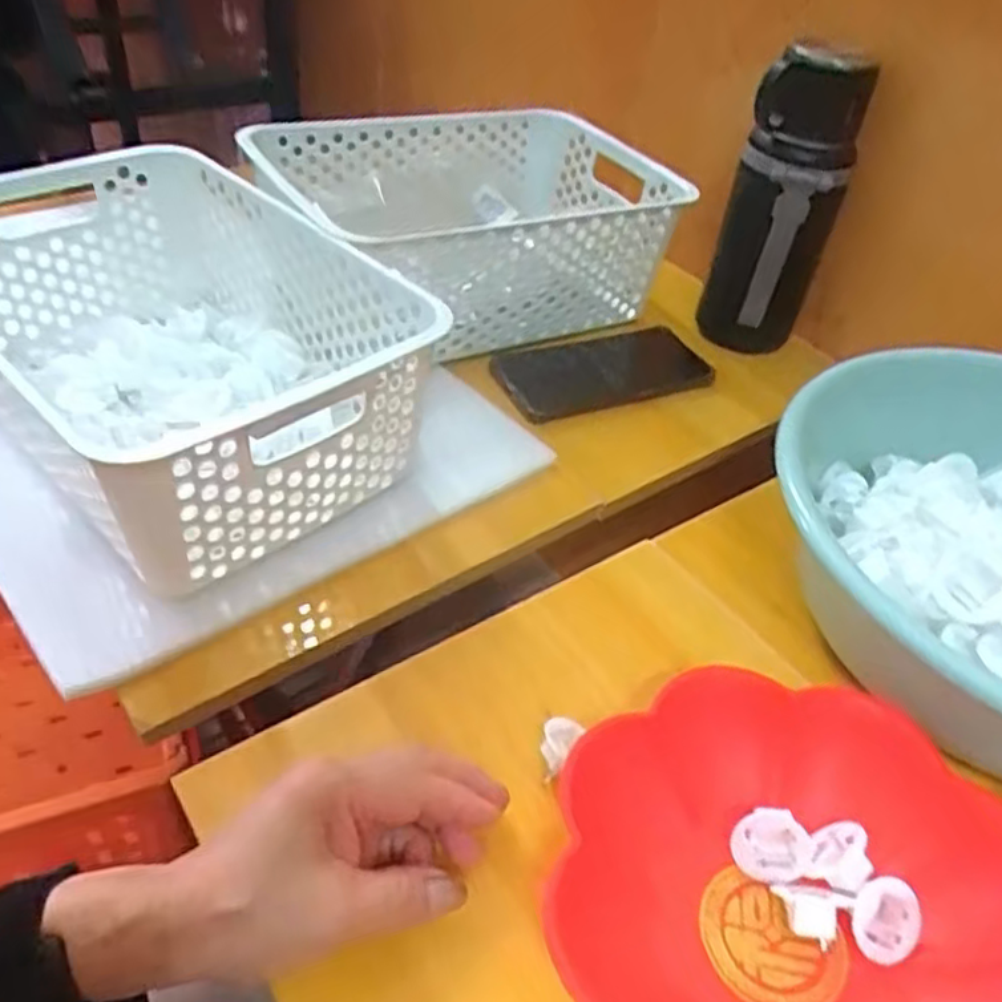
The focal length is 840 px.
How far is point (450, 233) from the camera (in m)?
0.631
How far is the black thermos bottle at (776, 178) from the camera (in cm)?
64.9
